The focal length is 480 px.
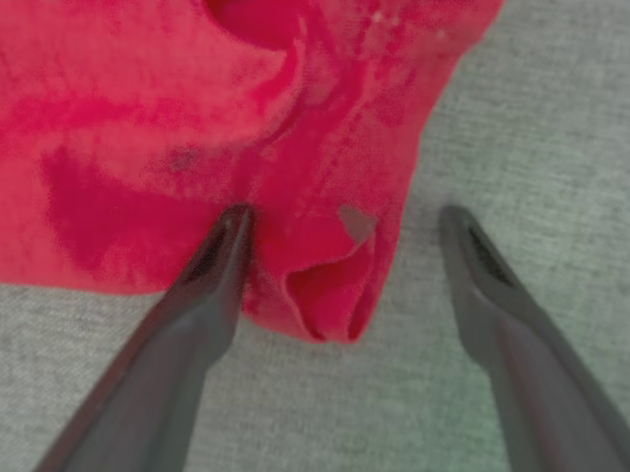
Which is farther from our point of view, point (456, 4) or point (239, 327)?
point (239, 327)

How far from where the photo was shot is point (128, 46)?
0.274ft

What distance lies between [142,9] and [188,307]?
0.053 metres

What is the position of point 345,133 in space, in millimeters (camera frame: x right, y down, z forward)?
(6, -19, 84)

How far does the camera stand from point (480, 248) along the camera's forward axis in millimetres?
89

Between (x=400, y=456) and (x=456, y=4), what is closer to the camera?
(x=456, y=4)

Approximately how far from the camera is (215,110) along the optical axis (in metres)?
0.085

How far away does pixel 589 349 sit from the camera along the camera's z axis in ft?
0.325

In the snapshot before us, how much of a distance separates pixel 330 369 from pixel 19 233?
67 mm

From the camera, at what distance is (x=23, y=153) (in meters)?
0.089

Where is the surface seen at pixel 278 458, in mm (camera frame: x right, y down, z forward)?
(-8, 48, 108)

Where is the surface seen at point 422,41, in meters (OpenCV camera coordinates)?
(0.018, -0.034, 0.078)

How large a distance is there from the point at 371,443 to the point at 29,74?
0.330ft

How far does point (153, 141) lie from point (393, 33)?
0.047 metres

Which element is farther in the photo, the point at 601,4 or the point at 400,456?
the point at 400,456

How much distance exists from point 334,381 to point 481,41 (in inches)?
2.93

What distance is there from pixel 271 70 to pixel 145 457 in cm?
6.2

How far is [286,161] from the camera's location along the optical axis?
0.290ft

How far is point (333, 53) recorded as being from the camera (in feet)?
0.264

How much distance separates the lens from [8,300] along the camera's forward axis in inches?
3.91

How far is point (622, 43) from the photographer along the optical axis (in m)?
0.085
